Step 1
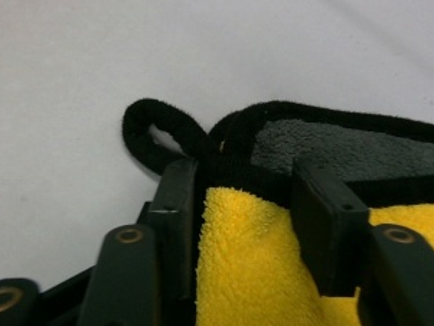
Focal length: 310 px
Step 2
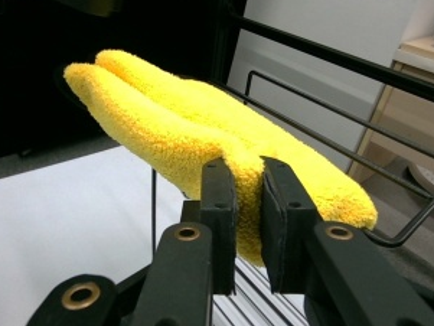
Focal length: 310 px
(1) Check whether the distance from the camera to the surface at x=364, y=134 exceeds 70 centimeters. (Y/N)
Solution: Y
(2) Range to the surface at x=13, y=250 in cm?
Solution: 41.2
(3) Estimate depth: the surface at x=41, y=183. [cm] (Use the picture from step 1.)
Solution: 10.7
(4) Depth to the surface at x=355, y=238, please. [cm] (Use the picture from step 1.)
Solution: 6.9
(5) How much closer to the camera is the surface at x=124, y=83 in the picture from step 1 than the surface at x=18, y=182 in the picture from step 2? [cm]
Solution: 38.7
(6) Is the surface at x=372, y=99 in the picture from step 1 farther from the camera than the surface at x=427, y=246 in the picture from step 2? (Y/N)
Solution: N
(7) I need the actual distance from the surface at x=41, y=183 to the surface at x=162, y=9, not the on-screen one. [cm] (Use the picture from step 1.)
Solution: 9.5
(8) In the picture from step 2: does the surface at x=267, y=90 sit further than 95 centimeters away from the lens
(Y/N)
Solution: Y
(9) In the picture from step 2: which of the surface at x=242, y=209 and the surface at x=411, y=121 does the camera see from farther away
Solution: surface at x=411, y=121
